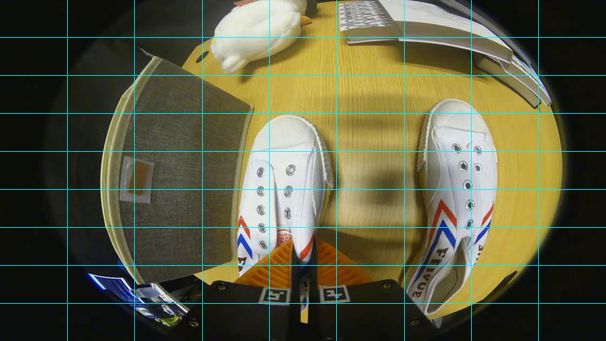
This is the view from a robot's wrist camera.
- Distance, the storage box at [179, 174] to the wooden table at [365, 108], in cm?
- Roughly 20.3 centimeters.
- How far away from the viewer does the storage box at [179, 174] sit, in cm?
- Roughly 14.0 centimeters.
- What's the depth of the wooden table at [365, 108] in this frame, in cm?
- Roughly 17.4 centimeters.
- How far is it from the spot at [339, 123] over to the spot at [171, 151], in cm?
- Roughly 17.0 centimeters.
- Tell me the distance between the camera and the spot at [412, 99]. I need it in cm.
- Roughly 15.4 centimeters.
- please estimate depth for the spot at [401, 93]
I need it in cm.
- Roughly 15.9 centimeters.
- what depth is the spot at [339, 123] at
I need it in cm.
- Roughly 18.2 centimeters.
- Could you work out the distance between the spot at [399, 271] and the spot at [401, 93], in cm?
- Roughly 21.9 centimeters.
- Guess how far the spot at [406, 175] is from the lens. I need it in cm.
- Roughly 15.1 centimeters.
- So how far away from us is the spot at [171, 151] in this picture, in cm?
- Roughly 12.9 centimeters.
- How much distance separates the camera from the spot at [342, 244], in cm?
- Roughly 16.5 centimeters.
